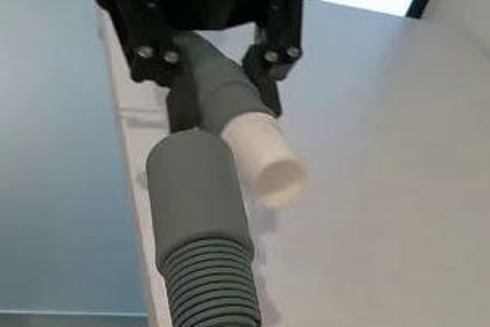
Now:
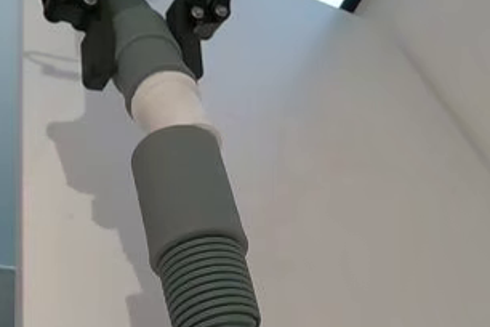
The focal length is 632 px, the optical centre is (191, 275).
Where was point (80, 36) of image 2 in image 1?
[165, 91]
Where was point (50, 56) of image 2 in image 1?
[143, 111]
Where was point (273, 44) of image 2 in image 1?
[346, 64]
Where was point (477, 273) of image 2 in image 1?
out of view
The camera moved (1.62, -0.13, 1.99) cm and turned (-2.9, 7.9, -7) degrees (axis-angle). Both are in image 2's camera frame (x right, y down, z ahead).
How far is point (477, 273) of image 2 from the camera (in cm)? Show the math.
Match in image 1: out of view, so can't triangulate
Estimated depth: about 50.1 cm
